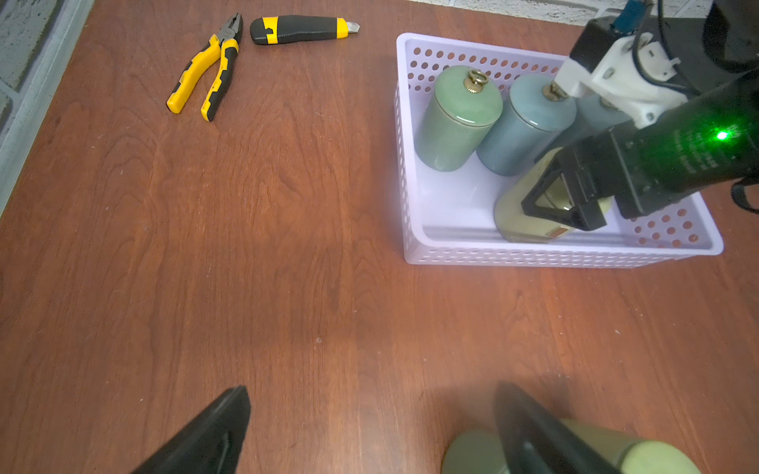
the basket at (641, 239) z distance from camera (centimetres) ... 34.4
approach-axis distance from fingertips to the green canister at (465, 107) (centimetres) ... 24.9
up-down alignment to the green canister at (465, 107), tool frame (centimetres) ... up: 8.1
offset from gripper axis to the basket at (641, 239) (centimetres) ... right: 34.7, down: 6.3
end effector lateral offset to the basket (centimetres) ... right: 34.7
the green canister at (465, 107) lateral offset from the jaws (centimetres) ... right: 9.6
